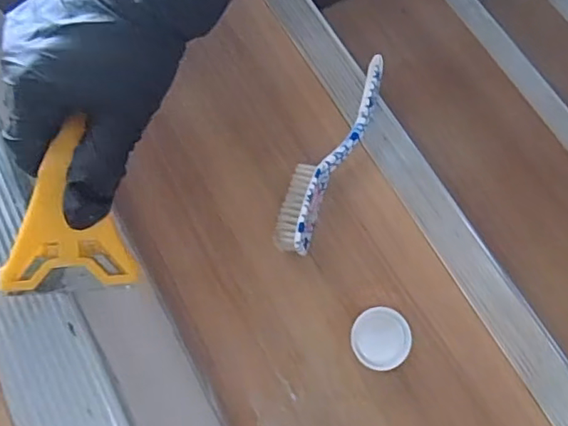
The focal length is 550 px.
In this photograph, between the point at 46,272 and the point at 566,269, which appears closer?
the point at 46,272

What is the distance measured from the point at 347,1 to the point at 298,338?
50.6 centimetres

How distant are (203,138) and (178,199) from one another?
6.2 cm

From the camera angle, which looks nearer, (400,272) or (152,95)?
(152,95)

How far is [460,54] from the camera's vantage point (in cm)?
73.6

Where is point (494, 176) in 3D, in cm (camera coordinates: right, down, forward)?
(29.1, -5.1, 72.9)

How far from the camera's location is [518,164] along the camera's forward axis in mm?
726

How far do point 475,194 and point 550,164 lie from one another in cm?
11.3

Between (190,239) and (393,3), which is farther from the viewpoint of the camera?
(393,3)

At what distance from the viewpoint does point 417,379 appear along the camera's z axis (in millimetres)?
466

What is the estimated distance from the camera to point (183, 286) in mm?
489

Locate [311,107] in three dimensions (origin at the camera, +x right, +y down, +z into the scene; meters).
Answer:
(0.028, -0.104, 0.532)

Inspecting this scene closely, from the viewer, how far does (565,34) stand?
103.7 centimetres

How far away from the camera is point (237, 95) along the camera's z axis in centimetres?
52.6

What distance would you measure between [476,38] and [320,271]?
458 mm

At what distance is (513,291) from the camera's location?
48.1 cm

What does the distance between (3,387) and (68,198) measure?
96mm

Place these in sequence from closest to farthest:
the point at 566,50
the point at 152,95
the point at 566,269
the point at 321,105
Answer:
the point at 152,95 → the point at 321,105 → the point at 566,269 → the point at 566,50

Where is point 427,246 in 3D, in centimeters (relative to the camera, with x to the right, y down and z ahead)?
(13.0, 3.0, 48.7)

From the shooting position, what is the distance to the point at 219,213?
506 millimetres

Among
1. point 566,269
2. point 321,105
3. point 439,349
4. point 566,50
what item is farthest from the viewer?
point 566,50

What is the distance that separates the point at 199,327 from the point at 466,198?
419mm

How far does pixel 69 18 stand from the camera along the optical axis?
0.259 meters
